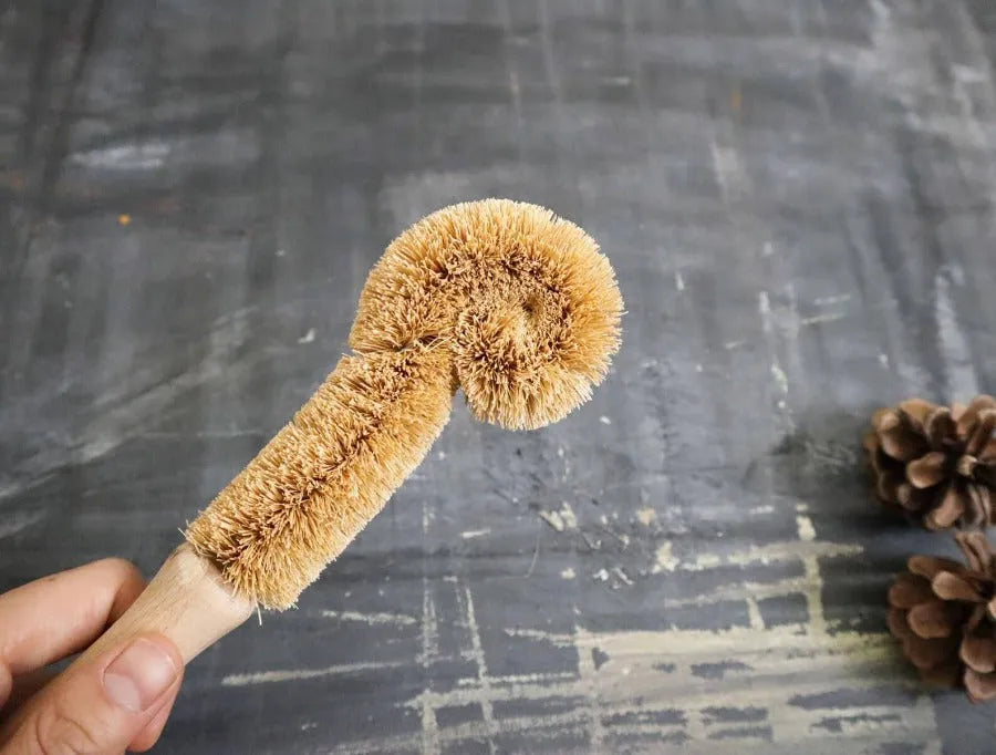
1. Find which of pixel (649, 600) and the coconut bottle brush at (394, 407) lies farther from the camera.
Pixel (649, 600) is the farther one.
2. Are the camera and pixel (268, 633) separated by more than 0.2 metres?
Yes
